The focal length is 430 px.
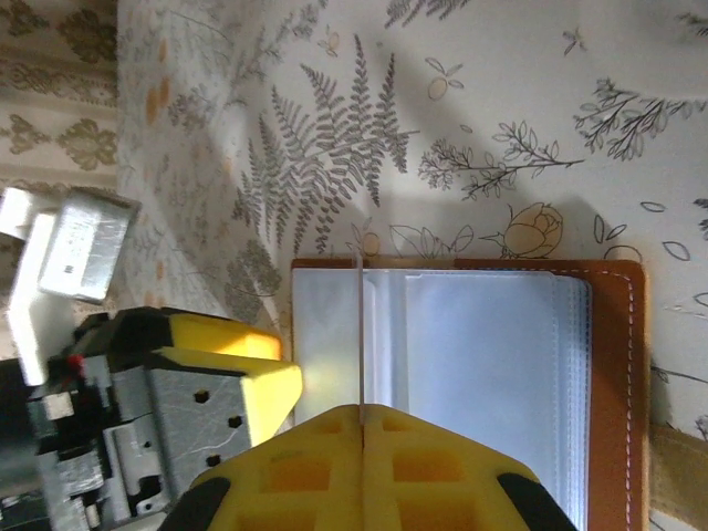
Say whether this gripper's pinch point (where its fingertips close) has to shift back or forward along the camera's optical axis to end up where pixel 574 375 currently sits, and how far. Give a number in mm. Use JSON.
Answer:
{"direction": "forward", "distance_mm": 28}

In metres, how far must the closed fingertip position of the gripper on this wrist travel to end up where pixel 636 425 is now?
0.073

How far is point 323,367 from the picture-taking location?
0.197m

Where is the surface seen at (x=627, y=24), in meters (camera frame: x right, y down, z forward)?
(0.070, -0.062, 0.111)

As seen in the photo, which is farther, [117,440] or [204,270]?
[204,270]

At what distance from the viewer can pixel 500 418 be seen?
139 millimetres

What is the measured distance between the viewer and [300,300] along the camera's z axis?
216 millimetres

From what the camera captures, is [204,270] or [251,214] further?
[204,270]

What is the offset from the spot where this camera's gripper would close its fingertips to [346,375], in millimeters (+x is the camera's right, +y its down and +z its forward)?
(-6, 12, 92)

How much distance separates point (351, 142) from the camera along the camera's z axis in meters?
0.195

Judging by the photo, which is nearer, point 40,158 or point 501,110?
point 501,110

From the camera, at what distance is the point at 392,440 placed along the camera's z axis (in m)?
0.074

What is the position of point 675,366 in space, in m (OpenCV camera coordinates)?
(0.078, 0.025, 0.104)

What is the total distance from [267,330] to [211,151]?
14.5 cm

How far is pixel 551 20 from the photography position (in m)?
0.126

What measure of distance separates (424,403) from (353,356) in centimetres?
3.6

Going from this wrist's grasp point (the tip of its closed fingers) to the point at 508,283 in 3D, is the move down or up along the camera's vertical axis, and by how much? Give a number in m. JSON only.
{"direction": "up", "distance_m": 0.030}

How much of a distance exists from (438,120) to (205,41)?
0.801 feet

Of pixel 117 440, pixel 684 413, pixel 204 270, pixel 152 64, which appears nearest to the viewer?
pixel 684 413

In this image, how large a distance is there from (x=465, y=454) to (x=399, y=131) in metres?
0.133

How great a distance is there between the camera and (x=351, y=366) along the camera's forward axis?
0.182 meters

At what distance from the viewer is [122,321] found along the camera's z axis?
20.9 cm

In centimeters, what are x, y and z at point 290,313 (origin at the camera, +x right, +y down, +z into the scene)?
(-3.6, 2.6, 23.3)

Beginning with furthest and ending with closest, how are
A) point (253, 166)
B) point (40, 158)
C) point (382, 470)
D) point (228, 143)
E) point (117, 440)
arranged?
1. point (40, 158)
2. point (228, 143)
3. point (253, 166)
4. point (117, 440)
5. point (382, 470)

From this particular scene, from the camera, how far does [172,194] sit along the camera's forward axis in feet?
1.252

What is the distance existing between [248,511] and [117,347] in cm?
15.4

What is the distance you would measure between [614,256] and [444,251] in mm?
57
